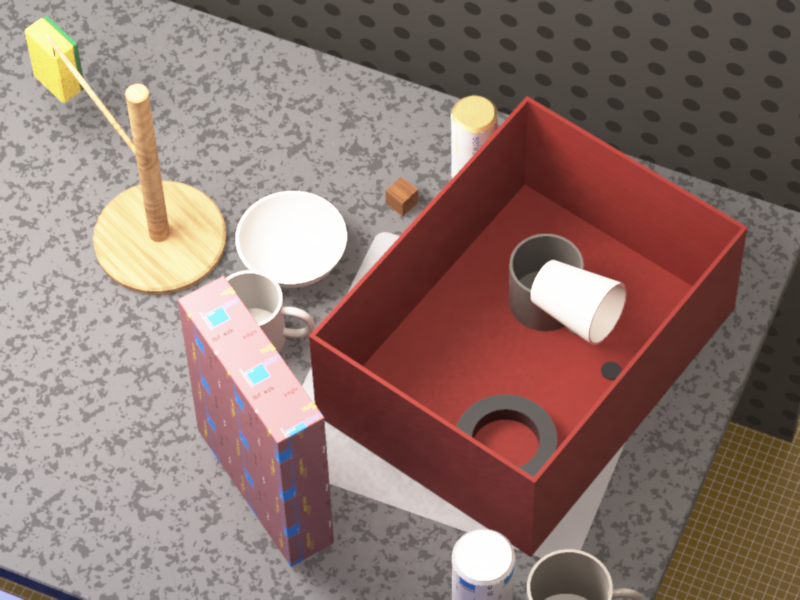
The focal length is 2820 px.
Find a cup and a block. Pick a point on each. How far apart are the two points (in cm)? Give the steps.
Cup: pixel (580, 300), depth ≈ 308.6 cm
Block: pixel (401, 196), depth ≈ 330.5 cm
Difference in the image plane ≈ 23.1 cm
Depth difference = 330.5 − 308.6 = 21.9 cm
Total distance = √(difference in the image plane² + depth difference²) = √(23.1² + 21.9²) = 31.8 cm
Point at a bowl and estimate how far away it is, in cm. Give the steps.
Location: (291, 238)
Edges: (246, 212), (337, 262)
Size in pixels = √((337 − 246)² + (262 − 212)²) = 104 px
Physical size ≈ 12.2 cm
Distance from the camera = focal length × physical size / size in pixels = 2820 × 12.2 / 104 = 330.8 cm
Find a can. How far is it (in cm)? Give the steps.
Location: (483, 567)
Edges: (452, 564), (514, 564)
Size in pixels = 514 − 452 = 62 px
Physical size ≈ 6.5 cm
Distance from the camera = focal length × physical size / size in pixels = 2820 × 6.5 / 62 = 295.6 cm
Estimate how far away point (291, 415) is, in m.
2.862
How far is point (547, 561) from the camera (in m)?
2.973
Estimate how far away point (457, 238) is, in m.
3.246
